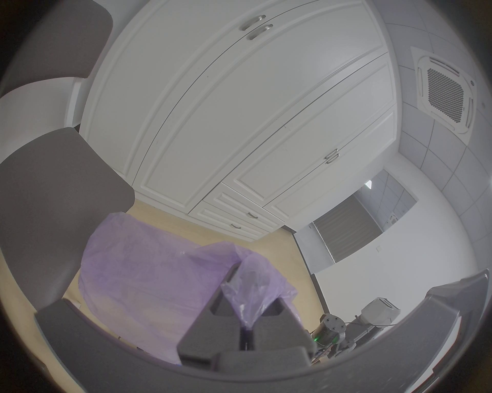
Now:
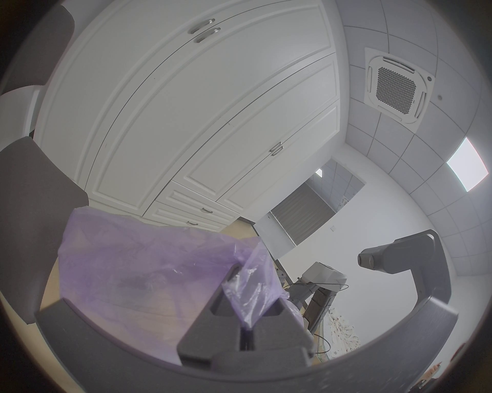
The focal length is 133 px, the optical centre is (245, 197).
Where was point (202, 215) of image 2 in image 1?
[247, 220]
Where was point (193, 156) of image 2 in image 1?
[245, 159]
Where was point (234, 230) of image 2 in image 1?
[275, 238]
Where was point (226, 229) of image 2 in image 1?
[267, 235]
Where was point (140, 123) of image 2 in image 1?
[193, 122]
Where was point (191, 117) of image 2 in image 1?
[246, 118]
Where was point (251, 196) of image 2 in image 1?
[299, 205]
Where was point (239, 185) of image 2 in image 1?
[289, 192]
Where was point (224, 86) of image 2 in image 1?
[281, 86]
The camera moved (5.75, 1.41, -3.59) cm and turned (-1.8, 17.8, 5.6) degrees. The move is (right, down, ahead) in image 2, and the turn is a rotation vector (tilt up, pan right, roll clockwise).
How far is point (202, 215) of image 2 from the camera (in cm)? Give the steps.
Match in image 1: (247, 220)
Lens distortion: small
Corrected for the turn = (247, 220) rotated by (1.8, -17.8, -5.6) degrees = (207, 218)
Shift in x = 207 − 202 = 5 px, too small to triangulate
Depth by eye ≈ 105.5 cm
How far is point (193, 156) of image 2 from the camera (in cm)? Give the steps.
Match in image 1: (245, 159)
Lens distortion: small
Corrected for the turn = (245, 159) rotated by (1.8, -17.8, -5.6) degrees = (198, 154)
Shift in x = 198 − 193 = 5 px, too small to triangulate
Depth by eye ≈ 66.5 cm
